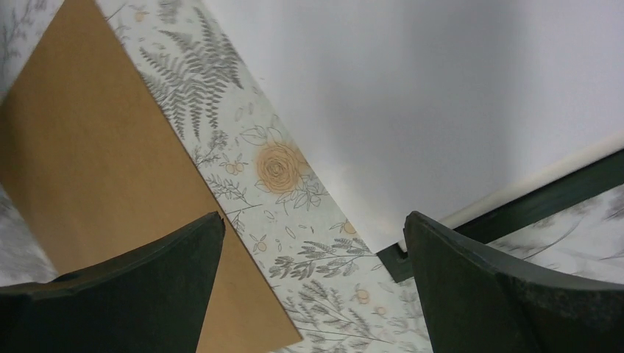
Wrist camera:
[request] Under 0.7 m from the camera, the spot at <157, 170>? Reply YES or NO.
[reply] YES
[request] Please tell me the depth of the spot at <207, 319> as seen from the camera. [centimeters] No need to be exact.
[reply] approximately 34 cm
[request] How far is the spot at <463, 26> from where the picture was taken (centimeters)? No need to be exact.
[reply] approximately 20 cm
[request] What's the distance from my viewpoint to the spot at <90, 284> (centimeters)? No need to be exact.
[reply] approximately 7 cm
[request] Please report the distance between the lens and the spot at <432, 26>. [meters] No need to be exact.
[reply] approximately 0.20 m
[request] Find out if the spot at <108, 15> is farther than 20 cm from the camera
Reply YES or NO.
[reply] YES
